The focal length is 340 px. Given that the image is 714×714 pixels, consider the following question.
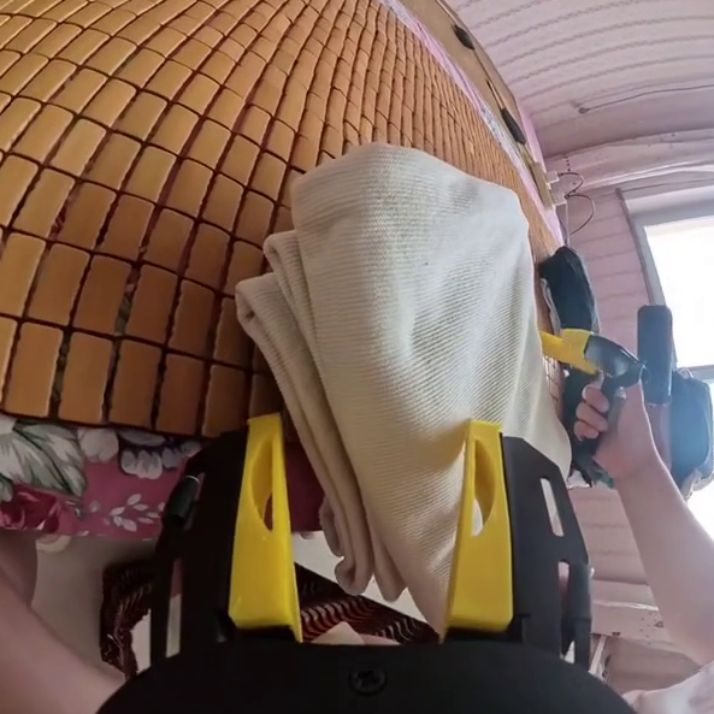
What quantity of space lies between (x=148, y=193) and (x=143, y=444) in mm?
127

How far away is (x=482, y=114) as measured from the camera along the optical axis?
70.2cm

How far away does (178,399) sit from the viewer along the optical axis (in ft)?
0.480

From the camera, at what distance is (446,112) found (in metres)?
0.497

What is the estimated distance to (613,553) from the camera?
3.616ft

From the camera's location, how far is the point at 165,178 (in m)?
0.158

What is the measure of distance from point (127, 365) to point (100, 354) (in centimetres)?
1.3

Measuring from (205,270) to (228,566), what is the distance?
0.149 meters

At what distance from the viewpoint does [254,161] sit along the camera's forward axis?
0.201 meters

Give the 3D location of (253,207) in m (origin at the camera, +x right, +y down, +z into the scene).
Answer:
(-0.064, -0.093, 0.196)

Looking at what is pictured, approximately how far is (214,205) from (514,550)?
21.0cm

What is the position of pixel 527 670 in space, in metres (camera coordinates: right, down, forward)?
(0.028, 0.051, 0.035)

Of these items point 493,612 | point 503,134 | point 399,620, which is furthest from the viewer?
point 503,134

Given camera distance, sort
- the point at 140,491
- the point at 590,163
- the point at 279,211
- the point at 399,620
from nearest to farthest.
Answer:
the point at 140,491 → the point at 279,211 → the point at 399,620 → the point at 590,163

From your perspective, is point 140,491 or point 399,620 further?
point 399,620

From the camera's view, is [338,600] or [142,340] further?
[338,600]

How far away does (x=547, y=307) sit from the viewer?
2.355 feet

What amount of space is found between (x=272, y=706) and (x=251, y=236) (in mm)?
207

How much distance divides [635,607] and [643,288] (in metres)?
1.478

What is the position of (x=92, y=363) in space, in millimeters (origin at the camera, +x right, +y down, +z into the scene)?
(-113, -2, 121)

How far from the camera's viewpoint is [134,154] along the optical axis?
0.145 metres

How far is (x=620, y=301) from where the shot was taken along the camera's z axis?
1367 millimetres
